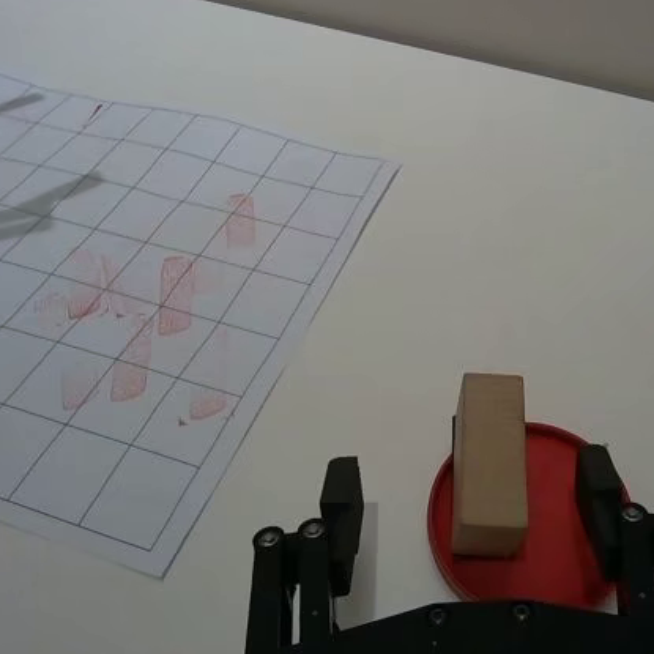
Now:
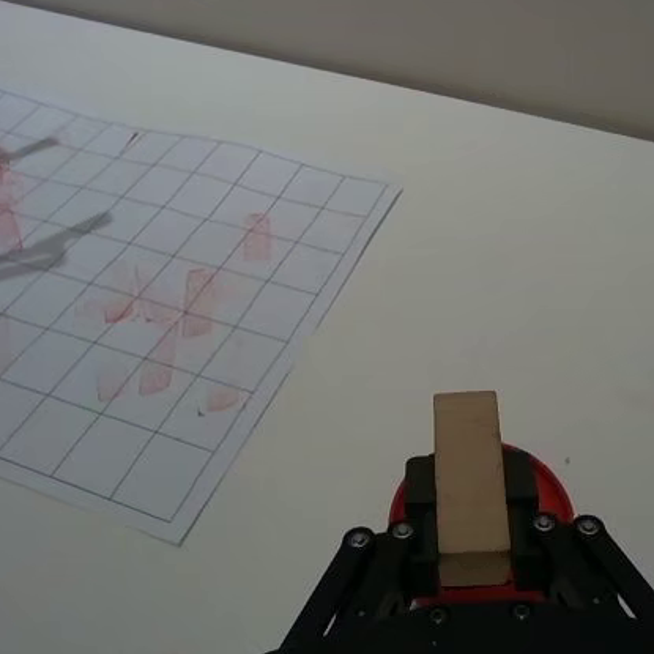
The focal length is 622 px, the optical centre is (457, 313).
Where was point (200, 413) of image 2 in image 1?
[182, 422]
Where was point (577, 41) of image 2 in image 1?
[589, 3]
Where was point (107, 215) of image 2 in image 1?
[69, 196]
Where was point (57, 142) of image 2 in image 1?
[9, 115]
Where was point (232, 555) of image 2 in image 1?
[224, 587]
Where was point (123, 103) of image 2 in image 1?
[85, 71]
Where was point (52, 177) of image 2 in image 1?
[5, 154]
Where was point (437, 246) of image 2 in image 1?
[441, 229]
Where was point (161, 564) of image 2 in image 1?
[141, 601]
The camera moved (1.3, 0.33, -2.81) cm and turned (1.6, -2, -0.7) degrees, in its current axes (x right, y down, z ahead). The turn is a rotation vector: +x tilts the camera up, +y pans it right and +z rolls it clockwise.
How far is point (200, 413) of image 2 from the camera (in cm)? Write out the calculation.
Match in image 1: (182, 422)
Lens distortion: small
With the camera's turn undone = (182, 422) rotated by (-1.6, 2, 0.7) degrees = (205, 435)
Parallax in y = 435 − 413 = 22 px
Pixels from centre = 435 − 313 = 122 px
Depth = (focal length × move down − pixels from centre × move ahead) / parallax = (622 × 0.33 − 122 × (-2.81)) / 22 = (205.26 − (-342.82)) / 22 = 548.08 / 22 = 24.9 cm
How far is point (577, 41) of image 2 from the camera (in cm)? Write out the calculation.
Match in image 1: (589, 3)
Lens distortion: small
With the camera's turn undone = (589, 3) rotated by (-1.6, 2, 0.7) degrees = (614, 24)
Parallax in x = 614 − 577 = 37 px
Pixels from centre = 614 − 457 = 157 px
Depth = (focal length × move right − pixels from centre × move ahead) / parallax = (622 × 1.3 − 157 × (-2.81)) / 37 = (808.6 − (-441.17)) / 37 = 1249.77 / 37 = 33.8 cm
